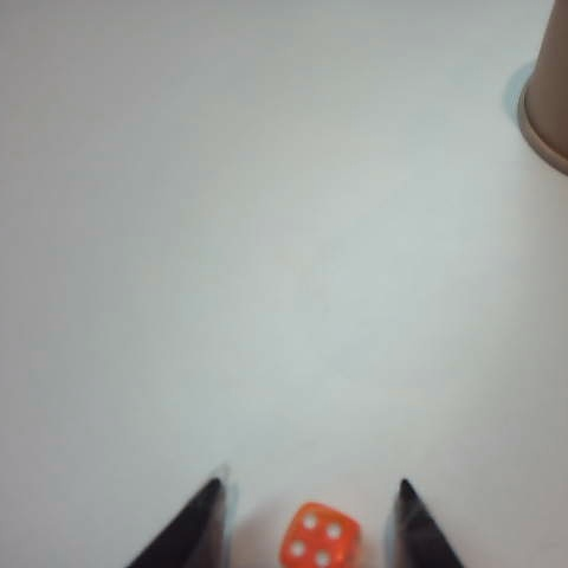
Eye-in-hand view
### Required end-effector translation to the small orange cube die? Tell me briefly.
0.3 cm right, 0.5 cm down and 0.4 cm back in the gripper frame.

